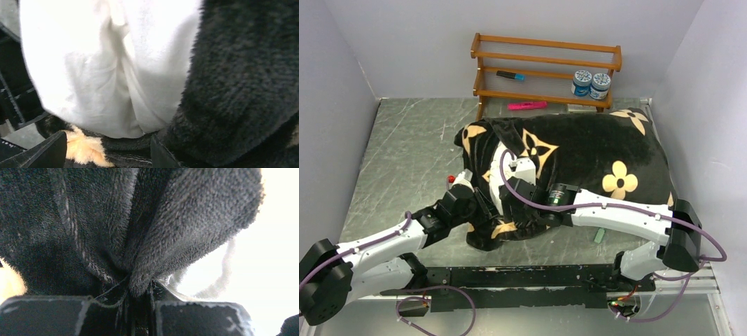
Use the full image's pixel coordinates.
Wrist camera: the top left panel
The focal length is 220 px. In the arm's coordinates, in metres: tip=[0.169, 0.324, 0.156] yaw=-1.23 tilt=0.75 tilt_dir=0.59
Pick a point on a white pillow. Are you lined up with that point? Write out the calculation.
White pillow: at (102, 65)
Going straight down, the gripper lands at: (109, 137)
Error right in the image ≈ 0.005 m (measured in the arm's xy plane; from this camera angle, the point appears left of the landing spot)
Error up in the image ≈ 0.046 m
Image right, in the arm's axes = (cos(yaw), sin(yaw)) = (cos(-1.23), sin(-1.23)) = (0.334, -0.942)
Image up, in the arm's axes = (-sin(yaw), cos(yaw)) = (0.942, 0.334)
Move = error right × image right + error up × image up = 0.005 × (0.334, -0.942) + 0.046 × (0.942, 0.334) = (0.045, 0.011) m
Goal = tip + move = (0.169, 0.324) + (0.045, 0.011) = (0.214, 0.335) m
Distance to move = √(0.045² + 0.011²) = 0.046 m
Lined up (within 0.02 m)? 0.046 ≥ 0.02, so no
